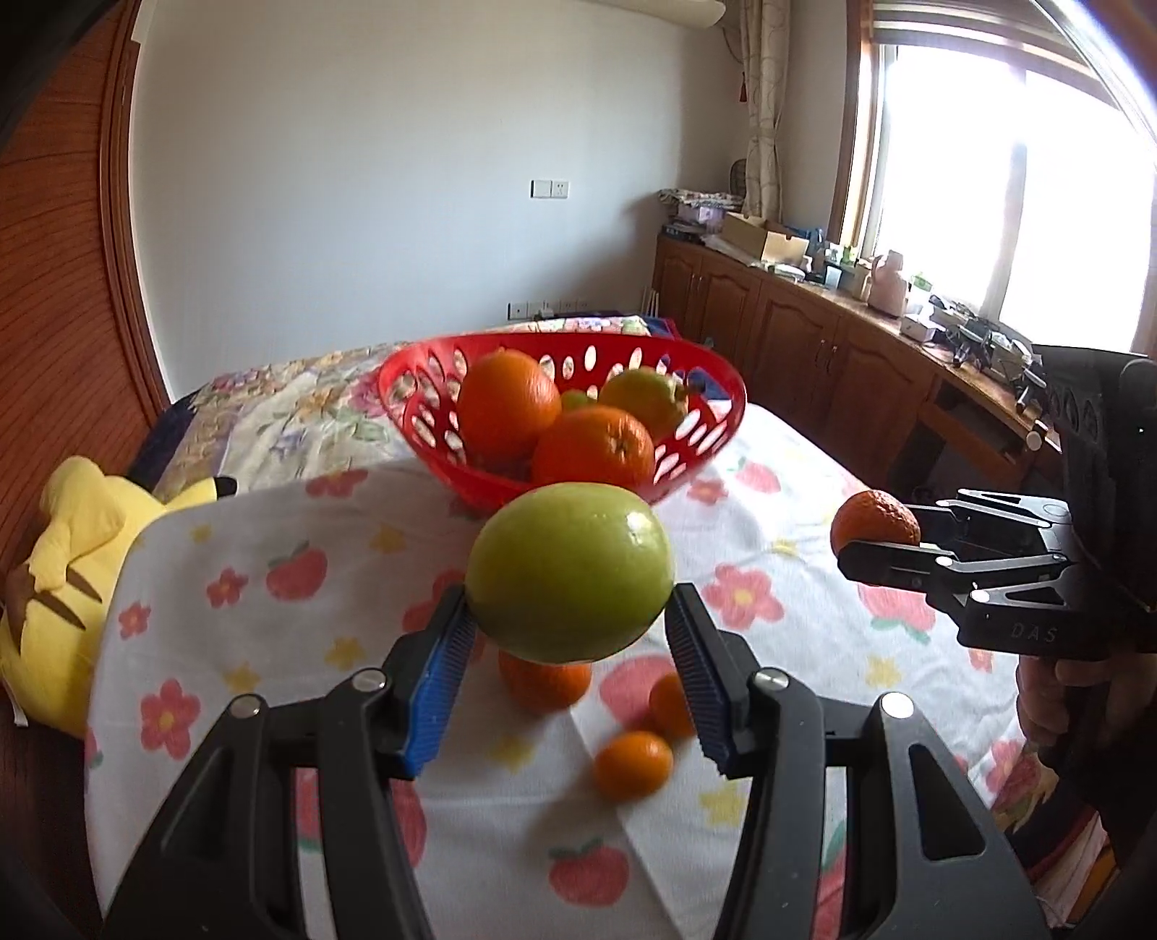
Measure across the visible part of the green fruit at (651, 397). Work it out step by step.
Physical size ≈ 5.6 cm
Edges: (618, 373), (683, 419)
Size in the image = √((683 − 618)² + (419 − 373)²) = 80 px
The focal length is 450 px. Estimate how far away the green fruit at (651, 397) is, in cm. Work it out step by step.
Distance = focal length × physical size ÷ size in the image = 450 × 5.6 ÷ 80 = 31.5 cm
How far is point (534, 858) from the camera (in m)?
0.141
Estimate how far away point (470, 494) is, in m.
0.232
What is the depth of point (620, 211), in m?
1.848
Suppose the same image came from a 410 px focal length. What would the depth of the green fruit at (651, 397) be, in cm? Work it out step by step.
Distance = focal length × physical size ÷ size in the image = 410 × 5.6 ÷ 80 = 28.7 cm
